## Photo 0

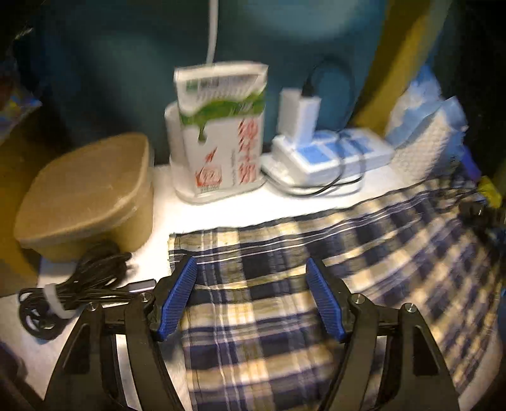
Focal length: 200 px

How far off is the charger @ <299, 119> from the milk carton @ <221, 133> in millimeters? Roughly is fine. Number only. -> 103
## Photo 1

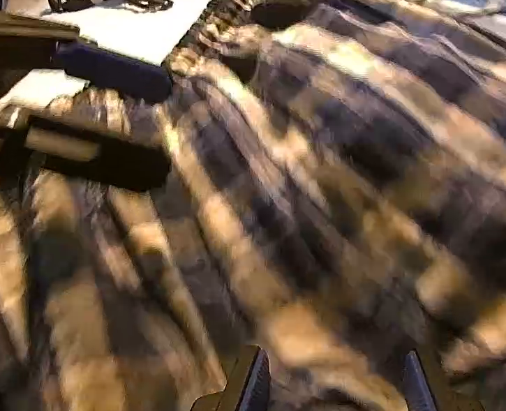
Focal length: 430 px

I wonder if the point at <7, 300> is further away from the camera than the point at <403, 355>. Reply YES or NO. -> YES
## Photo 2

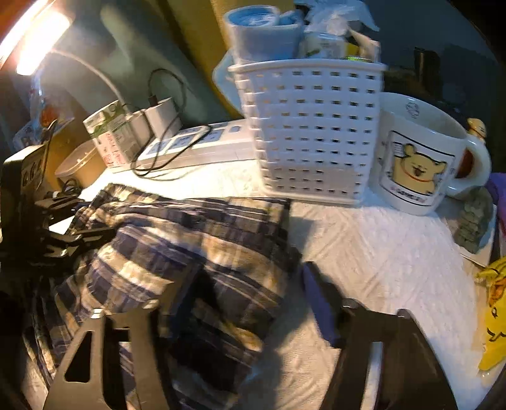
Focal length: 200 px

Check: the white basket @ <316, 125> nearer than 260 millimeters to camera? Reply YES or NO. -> YES
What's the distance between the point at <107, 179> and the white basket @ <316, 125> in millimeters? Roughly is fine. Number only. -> 344
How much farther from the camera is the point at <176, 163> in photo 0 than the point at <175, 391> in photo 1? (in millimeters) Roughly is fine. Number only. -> 82
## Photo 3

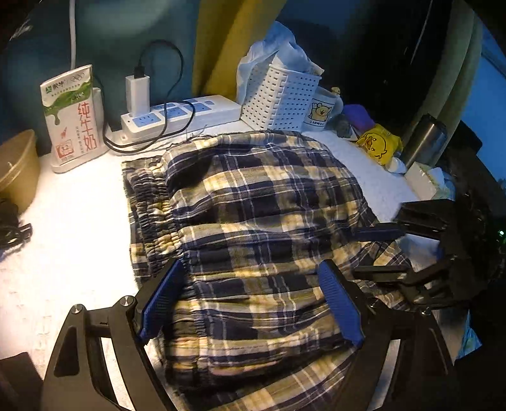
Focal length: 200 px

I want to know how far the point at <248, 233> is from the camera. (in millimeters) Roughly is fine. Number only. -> 129
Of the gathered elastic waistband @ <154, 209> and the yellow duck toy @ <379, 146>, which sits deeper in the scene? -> yellow duck toy
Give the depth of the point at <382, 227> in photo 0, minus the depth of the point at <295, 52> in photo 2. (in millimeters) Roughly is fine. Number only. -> 78
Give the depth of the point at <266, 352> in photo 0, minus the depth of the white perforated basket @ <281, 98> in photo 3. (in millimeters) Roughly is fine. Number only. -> -159
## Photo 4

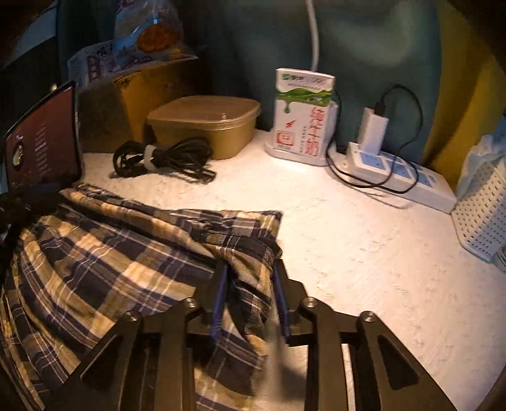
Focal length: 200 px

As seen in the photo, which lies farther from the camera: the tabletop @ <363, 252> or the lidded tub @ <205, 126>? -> lidded tub
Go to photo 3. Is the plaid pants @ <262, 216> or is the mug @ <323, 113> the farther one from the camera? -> mug
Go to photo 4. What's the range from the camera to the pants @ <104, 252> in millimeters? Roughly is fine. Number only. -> 94
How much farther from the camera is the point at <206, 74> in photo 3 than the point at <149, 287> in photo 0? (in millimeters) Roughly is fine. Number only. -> 153
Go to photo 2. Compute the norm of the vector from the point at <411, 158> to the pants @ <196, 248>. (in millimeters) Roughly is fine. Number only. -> 164
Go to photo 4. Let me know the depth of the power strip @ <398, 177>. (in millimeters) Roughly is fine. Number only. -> 188
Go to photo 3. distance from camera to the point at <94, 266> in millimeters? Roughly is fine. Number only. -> 113
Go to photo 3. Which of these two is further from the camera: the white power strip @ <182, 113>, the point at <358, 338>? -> white power strip @ <182, 113>
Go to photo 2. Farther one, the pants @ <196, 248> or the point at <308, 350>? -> pants @ <196, 248>
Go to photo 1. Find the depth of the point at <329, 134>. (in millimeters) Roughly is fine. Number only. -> 135
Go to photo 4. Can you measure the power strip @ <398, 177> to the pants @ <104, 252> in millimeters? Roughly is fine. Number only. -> 296
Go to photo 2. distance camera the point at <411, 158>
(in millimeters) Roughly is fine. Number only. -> 100
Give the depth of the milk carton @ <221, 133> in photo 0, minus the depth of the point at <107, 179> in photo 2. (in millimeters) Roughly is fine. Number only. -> -132
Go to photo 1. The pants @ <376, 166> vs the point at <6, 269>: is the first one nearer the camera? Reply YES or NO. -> YES
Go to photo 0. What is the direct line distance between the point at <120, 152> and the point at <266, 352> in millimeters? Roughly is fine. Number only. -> 197
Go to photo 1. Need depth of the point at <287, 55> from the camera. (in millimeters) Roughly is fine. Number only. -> 157
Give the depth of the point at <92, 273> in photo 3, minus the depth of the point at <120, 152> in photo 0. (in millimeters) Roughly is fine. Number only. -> -36
